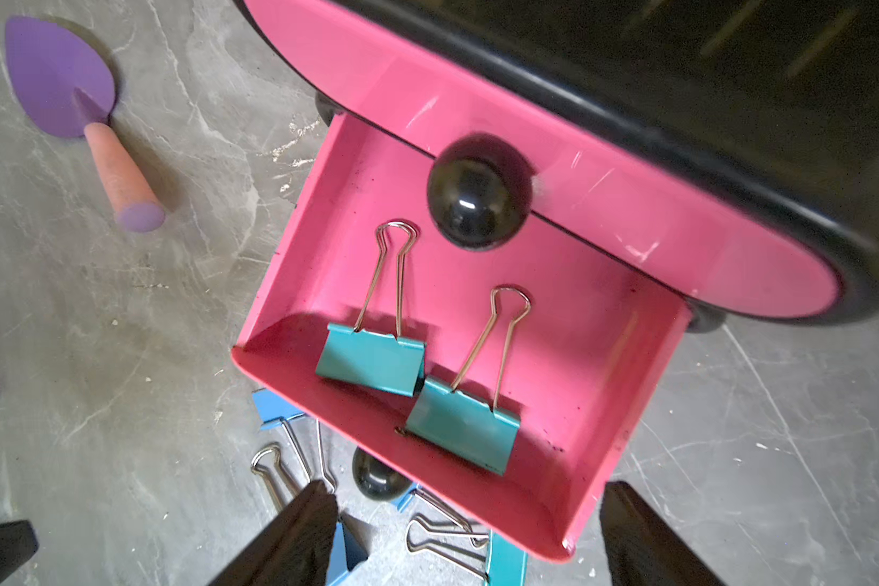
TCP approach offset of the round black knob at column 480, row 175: 1.3 inches.
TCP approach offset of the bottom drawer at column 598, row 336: 3.4 inches.
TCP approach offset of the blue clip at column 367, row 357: 3.2 inches.
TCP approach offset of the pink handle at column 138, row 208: 7.0 inches.
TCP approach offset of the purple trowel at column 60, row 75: 10.7 inches.
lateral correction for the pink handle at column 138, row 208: Left.
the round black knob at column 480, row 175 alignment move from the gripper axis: 0.2 inches to the right, 2.8 inches up.
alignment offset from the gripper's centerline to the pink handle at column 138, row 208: 8.7 inches to the left, 1.1 inches up.
